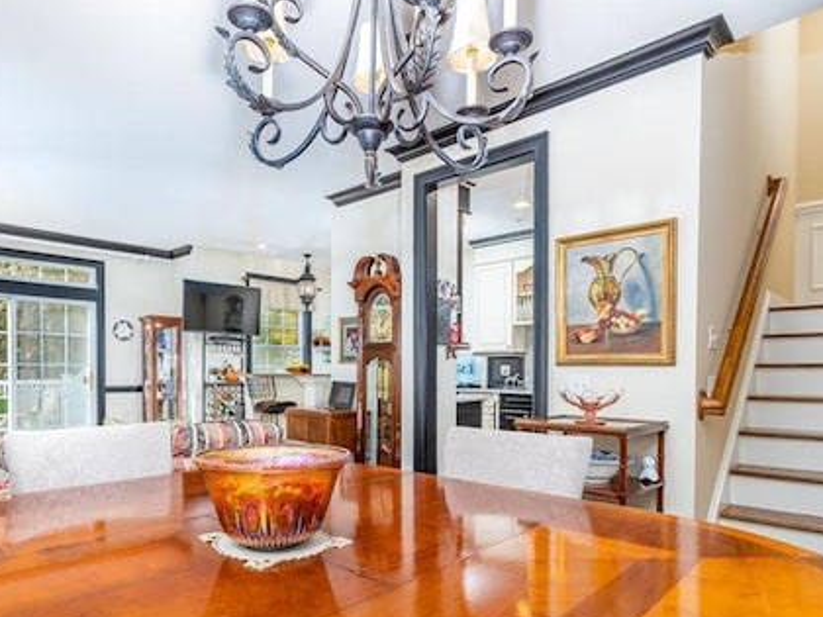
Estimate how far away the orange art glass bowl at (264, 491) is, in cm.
98.9
